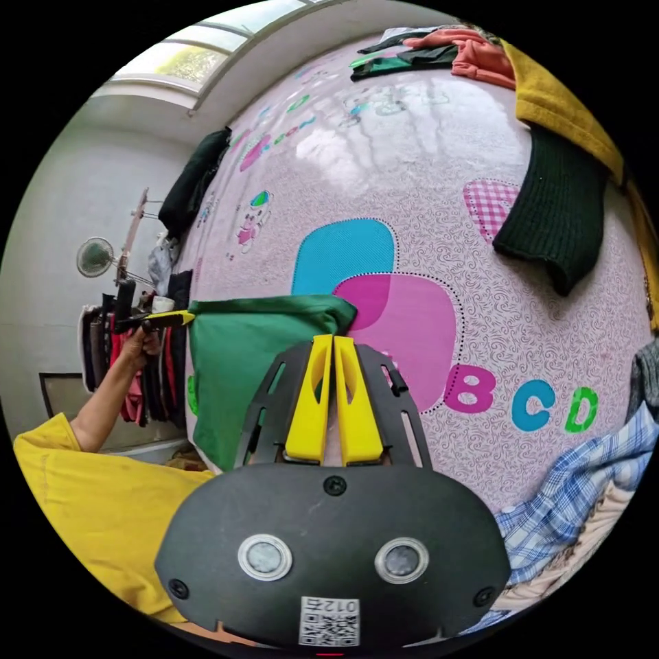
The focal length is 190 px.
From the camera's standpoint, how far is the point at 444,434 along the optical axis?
0.14 m

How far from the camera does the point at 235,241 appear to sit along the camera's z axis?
38.2 cm

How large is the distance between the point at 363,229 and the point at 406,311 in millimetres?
110

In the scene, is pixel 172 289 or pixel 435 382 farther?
pixel 172 289

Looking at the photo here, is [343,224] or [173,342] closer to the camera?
[343,224]

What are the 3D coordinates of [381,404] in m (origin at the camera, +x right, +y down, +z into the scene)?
(0.021, 0.028, 0.074)

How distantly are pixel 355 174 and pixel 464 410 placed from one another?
31.2 cm

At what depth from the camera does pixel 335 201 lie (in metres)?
0.23

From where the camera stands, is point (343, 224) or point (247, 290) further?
point (247, 290)

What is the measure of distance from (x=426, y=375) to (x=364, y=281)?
4.56 inches

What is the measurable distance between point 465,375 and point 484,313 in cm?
5.6

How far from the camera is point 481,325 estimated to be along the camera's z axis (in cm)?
13.5

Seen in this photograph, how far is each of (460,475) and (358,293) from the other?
0.22m

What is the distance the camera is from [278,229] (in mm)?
293

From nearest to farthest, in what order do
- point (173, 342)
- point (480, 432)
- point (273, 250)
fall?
point (480, 432) → point (273, 250) → point (173, 342)

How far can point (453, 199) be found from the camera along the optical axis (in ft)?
0.47

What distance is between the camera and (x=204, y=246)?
0.52 meters

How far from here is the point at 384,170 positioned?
0.19 metres

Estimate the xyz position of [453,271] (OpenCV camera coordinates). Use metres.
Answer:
(0.112, -0.058, 0.149)

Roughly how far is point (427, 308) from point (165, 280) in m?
1.33

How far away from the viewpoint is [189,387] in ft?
1.62

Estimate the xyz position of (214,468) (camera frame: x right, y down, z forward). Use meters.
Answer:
(-0.341, 0.389, 0.417)

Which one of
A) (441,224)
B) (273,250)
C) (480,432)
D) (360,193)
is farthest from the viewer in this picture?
(273,250)
